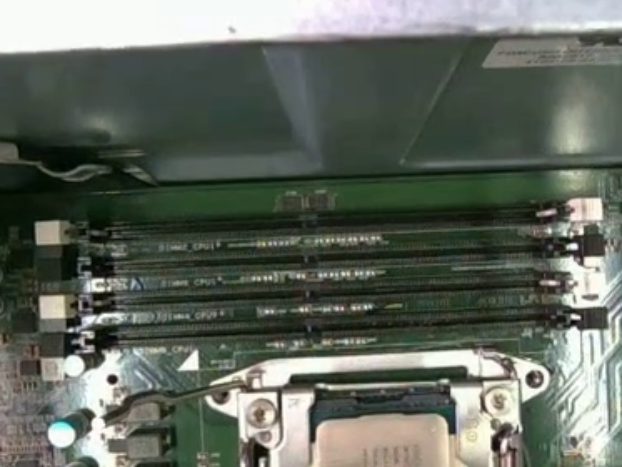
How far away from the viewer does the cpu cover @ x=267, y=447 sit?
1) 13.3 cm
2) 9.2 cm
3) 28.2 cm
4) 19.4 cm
4)

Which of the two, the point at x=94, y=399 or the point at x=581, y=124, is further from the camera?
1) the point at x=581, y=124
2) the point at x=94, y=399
2)

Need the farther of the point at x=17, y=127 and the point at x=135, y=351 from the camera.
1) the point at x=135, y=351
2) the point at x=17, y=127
1)

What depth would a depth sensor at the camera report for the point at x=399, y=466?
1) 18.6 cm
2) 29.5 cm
1)

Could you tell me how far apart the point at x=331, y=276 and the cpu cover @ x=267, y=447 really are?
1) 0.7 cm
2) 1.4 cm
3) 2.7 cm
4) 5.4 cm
4)

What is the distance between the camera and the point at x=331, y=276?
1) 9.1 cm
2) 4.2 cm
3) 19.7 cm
3)

